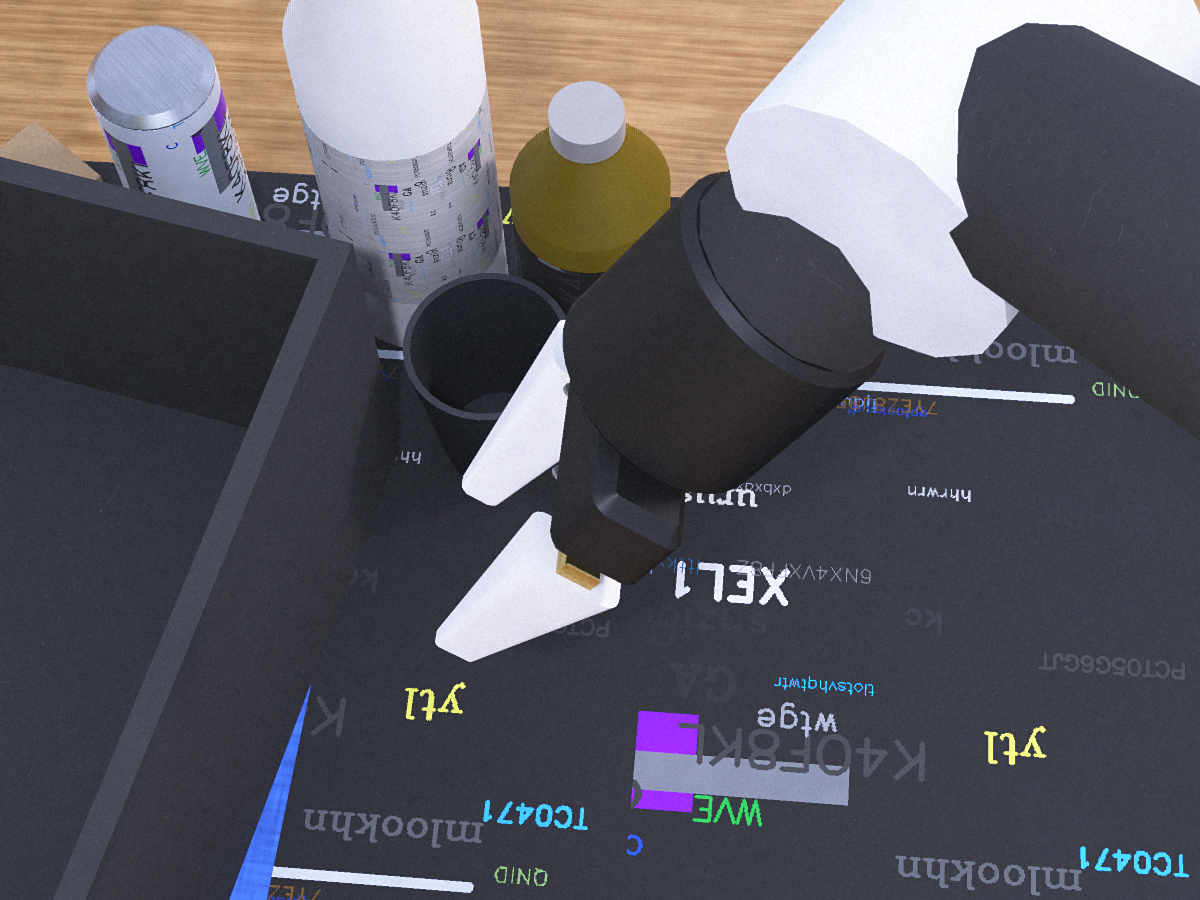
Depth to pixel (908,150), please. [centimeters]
51.3
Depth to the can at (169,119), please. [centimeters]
90.5
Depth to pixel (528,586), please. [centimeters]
64.1
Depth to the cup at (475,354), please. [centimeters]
96.3
